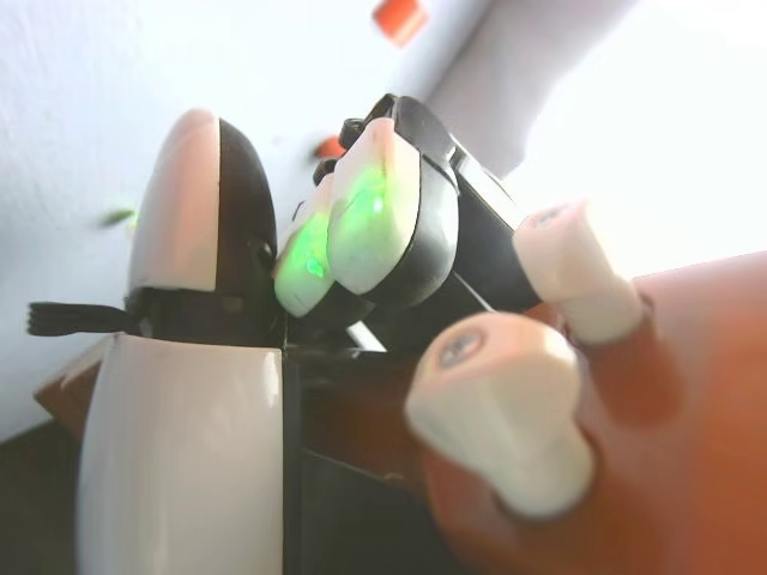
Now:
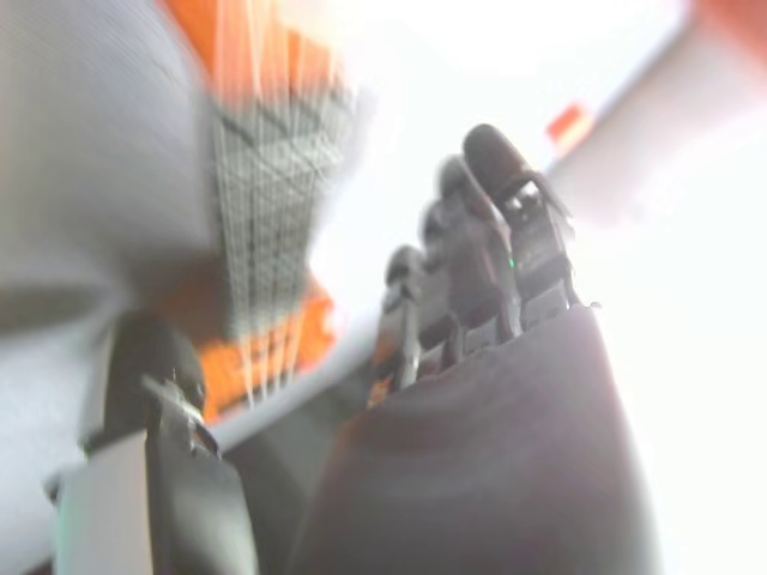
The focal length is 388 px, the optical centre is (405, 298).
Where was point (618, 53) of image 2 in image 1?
out of view
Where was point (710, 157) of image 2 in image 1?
[576, 81]
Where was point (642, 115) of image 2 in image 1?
[512, 34]
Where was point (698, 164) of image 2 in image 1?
[566, 89]
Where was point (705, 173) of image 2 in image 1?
[573, 99]
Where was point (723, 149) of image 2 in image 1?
[587, 71]
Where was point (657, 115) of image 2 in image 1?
[525, 34]
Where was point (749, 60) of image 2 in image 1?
out of view
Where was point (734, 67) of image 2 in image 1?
out of view
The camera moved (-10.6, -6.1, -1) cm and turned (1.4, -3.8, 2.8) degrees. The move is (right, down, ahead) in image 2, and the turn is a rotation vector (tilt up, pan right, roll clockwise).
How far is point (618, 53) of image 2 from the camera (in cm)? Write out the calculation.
Match in image 1: out of view, so can't triangulate
Estimated depth: about 25.6 cm
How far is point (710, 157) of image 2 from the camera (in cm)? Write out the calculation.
Match in image 1: (576, 81)
Lens distortion: small
With the camera's turn undone = (576, 81) rotated by (-1.4, 3.8, -2.8) degrees = (594, 78)
Disparity in x = 594 - 710 = -116 px
Pixels from centre = 594 - 405 = 189 px
Depth = (focal length * move right - pixels from centre * move ahead) / disparity = (388 * (-10.6) - 189 * (-1)) / (-116) = (-4112.8 - (-189)) / (-116) = -3923.8 / (-116) = 33.8 cm
